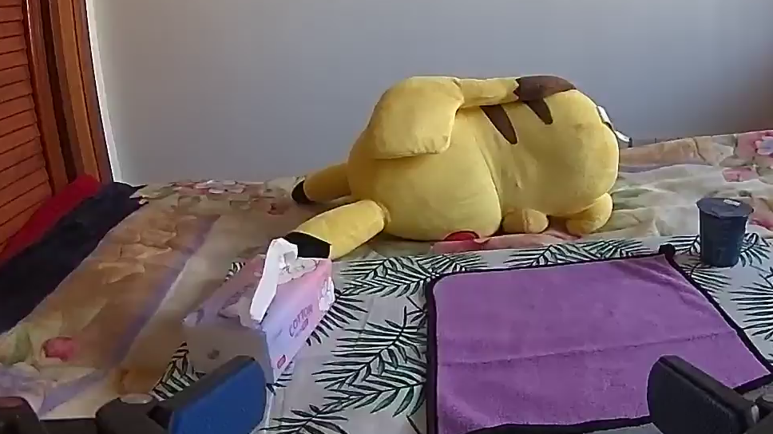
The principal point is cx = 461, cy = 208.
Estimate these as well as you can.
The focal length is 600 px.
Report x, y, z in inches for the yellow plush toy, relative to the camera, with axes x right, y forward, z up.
(1.0, 30.7, 2.6)
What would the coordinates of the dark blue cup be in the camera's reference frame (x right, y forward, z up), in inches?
(11.4, 24.2, -0.5)
